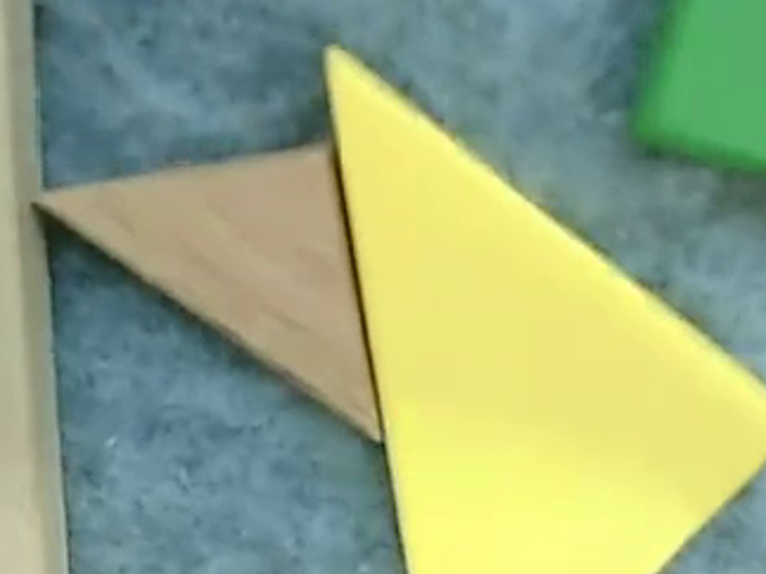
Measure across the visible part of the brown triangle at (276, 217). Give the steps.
Physical size ≈ 2.5 cm
Endpoints: (205, 320), (327, 145)
Size in pixels = √((327 - 205)² + (320 - 145)²) = 213 px
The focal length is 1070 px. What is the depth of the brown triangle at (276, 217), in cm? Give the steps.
Distance = focal length × physical size / size in pixels = 1070 × 2.5 / 213 = 12.6 cm
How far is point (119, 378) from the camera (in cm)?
13.6
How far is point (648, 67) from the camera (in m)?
0.116
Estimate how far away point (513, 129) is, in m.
0.124
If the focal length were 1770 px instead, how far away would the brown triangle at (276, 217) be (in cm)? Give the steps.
Distance = focal length × physical size / size in pixels = 1770 × 2.5 / 213 = 20.8 cm
